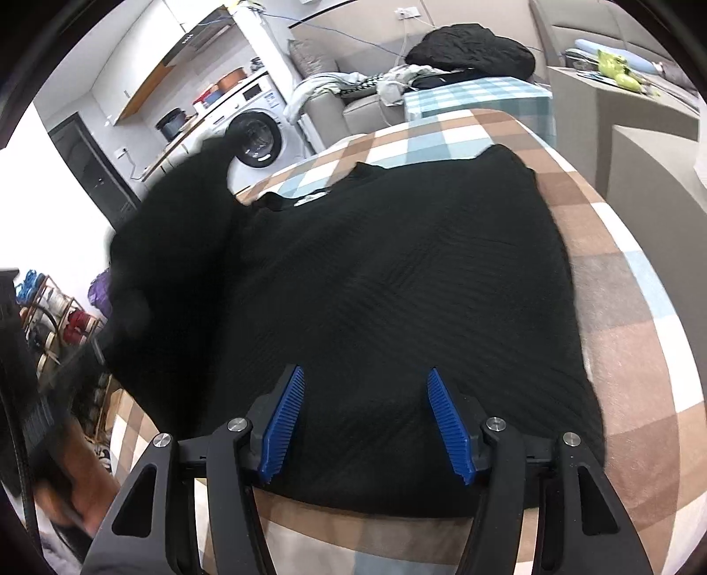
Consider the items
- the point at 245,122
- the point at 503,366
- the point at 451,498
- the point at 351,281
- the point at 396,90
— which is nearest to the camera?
the point at 451,498

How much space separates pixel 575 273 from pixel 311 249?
0.221 meters

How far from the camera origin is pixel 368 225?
0.769ft

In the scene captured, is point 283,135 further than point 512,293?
Yes

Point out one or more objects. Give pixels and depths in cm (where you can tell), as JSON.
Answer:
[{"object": "washing machine", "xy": [260, 132], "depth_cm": 163.5}, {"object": "tablecloth", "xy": [627, 310]}]

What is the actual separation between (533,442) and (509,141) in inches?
15.01

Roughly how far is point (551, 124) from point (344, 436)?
119.7 centimetres

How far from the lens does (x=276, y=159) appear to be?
1.771 meters

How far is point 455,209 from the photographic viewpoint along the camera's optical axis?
8.06 inches

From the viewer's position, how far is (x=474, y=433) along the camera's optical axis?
0.071 m

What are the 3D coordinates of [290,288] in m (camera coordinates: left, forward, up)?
(0.066, 0.224, 0.016)

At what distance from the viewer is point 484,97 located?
737mm

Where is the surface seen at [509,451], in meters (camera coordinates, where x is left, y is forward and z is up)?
(-0.040, 0.061, -0.041)

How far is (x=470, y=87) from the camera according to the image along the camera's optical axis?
888mm

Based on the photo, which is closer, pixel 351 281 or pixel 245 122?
pixel 351 281

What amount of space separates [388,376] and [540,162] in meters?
0.300

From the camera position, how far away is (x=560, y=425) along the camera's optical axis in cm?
9.5

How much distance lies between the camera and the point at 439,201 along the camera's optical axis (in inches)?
8.58
